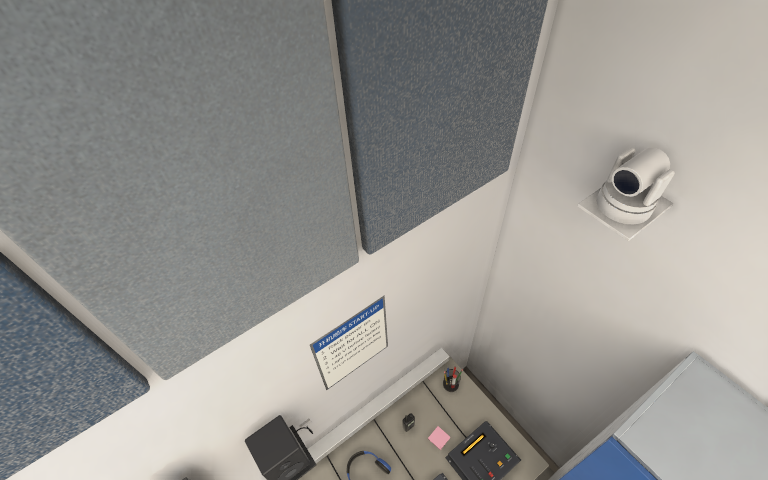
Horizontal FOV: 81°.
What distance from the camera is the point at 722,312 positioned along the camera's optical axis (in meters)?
1.258

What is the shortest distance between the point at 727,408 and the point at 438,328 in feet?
3.883

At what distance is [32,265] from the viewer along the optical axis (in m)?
0.765

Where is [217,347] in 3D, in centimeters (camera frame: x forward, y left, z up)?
(114.4, 42.4, -27.4)

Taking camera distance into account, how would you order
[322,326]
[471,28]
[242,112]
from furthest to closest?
[322,326] → [471,28] → [242,112]

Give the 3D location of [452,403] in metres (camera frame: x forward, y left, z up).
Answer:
(2.225, -0.339, -0.810)

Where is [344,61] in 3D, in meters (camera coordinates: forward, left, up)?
(0.858, 0.075, 0.341)

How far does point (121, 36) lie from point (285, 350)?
41.82 inches

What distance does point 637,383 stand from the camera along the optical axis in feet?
5.578

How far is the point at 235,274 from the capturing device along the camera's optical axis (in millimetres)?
1017

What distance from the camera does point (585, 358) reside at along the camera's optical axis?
6.203 ft

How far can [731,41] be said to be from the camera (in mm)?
930

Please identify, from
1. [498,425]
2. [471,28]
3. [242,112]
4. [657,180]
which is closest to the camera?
[242,112]

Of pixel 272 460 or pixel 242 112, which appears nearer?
pixel 242 112

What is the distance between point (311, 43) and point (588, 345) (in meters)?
1.619

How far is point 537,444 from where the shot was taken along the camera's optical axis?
2.709 meters

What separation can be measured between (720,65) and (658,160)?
0.227 metres

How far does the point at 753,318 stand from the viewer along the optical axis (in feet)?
3.912

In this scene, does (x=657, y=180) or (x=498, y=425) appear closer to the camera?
(x=657, y=180)

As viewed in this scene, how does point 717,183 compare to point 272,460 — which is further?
point 272,460

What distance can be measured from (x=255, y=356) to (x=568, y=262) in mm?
1157

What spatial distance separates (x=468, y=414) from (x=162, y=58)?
2037 millimetres

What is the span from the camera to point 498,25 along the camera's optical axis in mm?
1040
